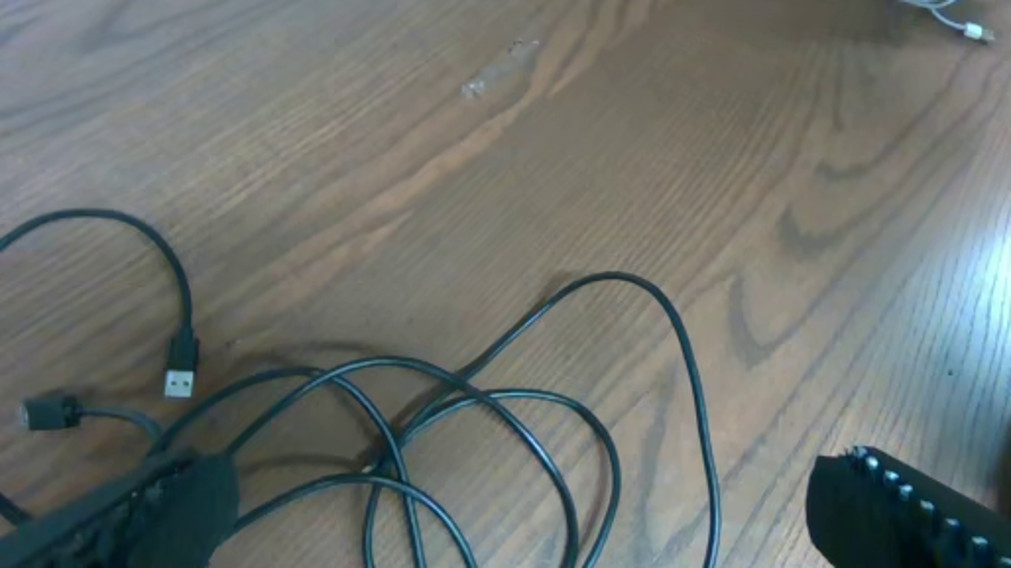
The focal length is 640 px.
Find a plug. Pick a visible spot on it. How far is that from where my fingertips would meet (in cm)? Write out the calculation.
Where the fingertips would meet: pixel (521, 484), depth ≈ 9.5 cm
Plug: pixel (183, 346), depth ≈ 32.6 cm
Forward = object depth − fingertip depth = 32.6 − 9.5 = 23.1 cm
Right of the fingertips ≈ -17.5 cm
Down from the fingertips ≈ 1.2 cm
Distance = √(forward² + right² + down²) = √(23.1² + (-17.5)² + 1.2²) = 29.0 cm
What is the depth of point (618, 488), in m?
0.334
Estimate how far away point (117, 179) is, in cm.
37.6
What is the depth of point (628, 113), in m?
0.471
